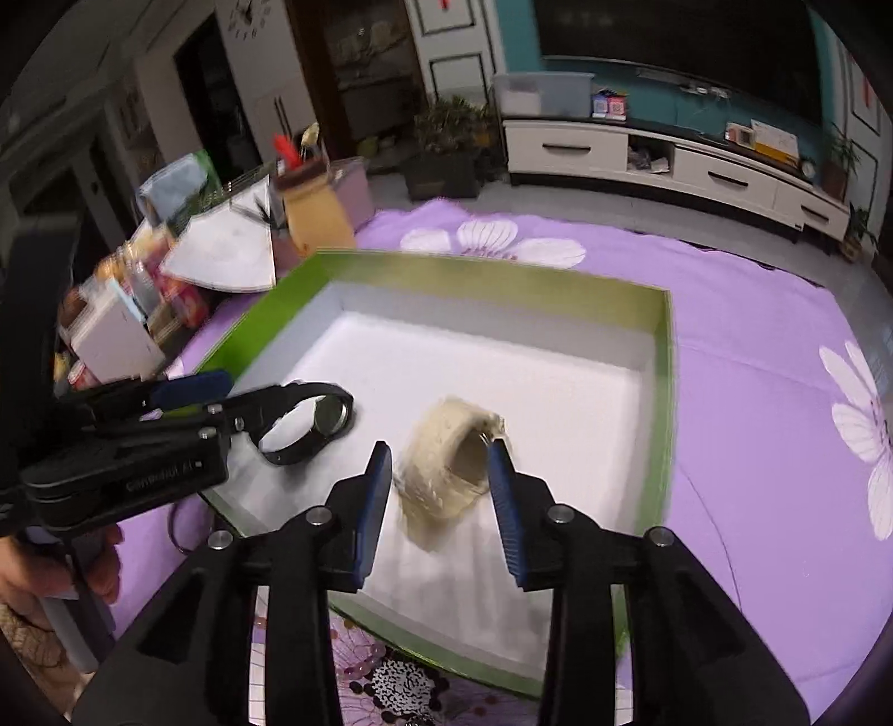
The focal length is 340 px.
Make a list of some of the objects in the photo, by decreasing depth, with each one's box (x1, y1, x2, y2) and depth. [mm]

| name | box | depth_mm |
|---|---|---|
| green potted plant | [401, 96, 485, 200] | 1563 |
| clear plastic bin | [493, 71, 594, 118] | 1147 |
| white paper sheet | [161, 177, 276, 293] | 375 |
| black watch | [249, 383, 354, 466] | 229 |
| beige fabric roll | [395, 397, 505, 539] | 143 |

